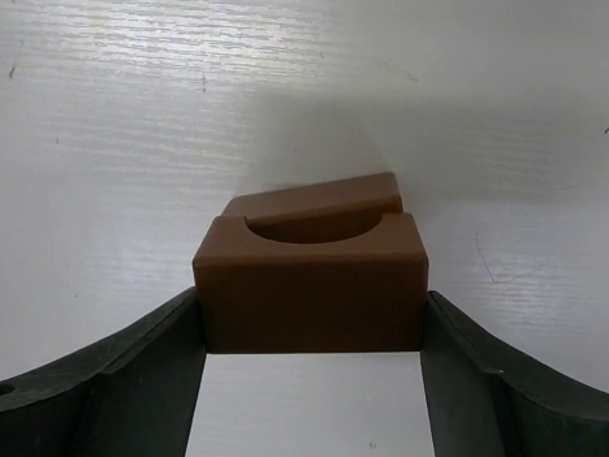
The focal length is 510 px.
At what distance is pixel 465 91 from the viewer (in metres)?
0.166

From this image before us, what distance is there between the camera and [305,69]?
0.553ft

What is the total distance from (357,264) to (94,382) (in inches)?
2.54

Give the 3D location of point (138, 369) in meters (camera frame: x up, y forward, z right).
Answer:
(-0.026, 0.097, -0.031)

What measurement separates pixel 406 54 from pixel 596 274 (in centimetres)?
10.8

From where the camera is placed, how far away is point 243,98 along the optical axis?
0.174m

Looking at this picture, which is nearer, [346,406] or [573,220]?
[573,220]

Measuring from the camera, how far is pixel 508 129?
169 mm

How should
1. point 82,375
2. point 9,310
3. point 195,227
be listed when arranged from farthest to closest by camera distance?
1. point 9,310
2. point 195,227
3. point 82,375

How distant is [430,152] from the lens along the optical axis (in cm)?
17.5

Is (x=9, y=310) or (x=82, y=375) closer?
(x=82, y=375)

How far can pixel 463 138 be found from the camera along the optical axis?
0.564 feet

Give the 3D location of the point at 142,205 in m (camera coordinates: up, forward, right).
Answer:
(0.009, 0.191, -0.059)

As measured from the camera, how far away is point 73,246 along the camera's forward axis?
0.200m

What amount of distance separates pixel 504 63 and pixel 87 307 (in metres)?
0.180

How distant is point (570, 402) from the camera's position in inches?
2.68

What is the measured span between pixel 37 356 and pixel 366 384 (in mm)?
140

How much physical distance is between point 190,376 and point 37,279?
0.110 meters

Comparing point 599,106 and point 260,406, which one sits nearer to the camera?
point 599,106

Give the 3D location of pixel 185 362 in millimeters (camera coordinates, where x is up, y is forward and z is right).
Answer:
(-33, 126, -29)

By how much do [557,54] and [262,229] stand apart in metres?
0.109

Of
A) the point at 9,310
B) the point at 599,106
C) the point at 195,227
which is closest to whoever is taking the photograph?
the point at 599,106

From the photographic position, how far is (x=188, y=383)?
0.417 ft
